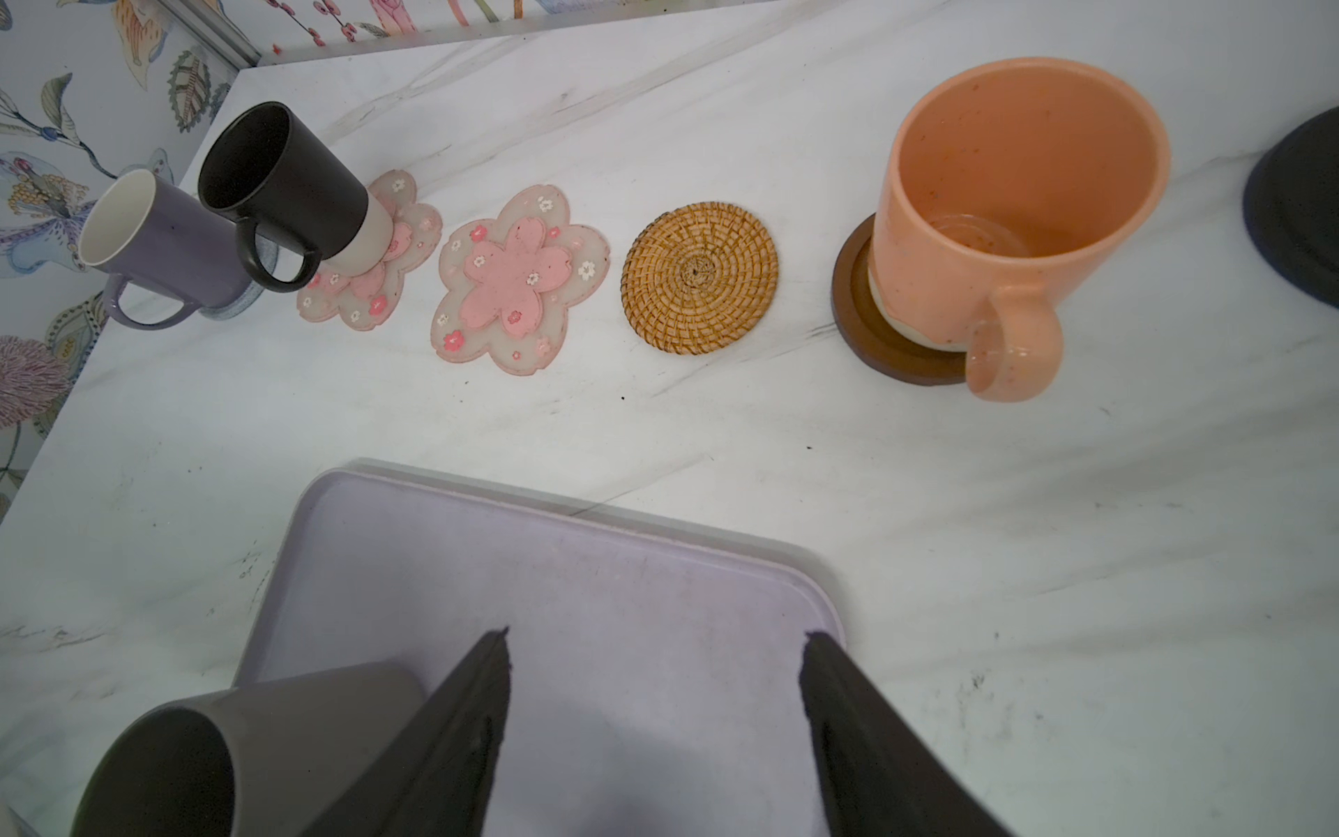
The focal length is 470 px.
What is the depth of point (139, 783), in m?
0.20
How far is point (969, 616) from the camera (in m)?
0.23
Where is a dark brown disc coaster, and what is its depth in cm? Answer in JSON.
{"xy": [927, 367], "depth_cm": 25.3}
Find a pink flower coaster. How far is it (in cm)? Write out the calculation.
Pixel: (523, 263)
Endpoints: (461, 362), (564, 196)
Span in pixels = √((564 − 461)² + (362 − 196)²) = 195 px
Physical span ≈ 14.6 cm
Distance = focal length × physical span ÷ span in pixels = 470 × 14.6 ÷ 195 = 35.2 cm
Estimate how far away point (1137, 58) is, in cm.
27.9
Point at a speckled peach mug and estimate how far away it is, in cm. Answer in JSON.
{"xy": [1029, 161], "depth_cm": 21.6}
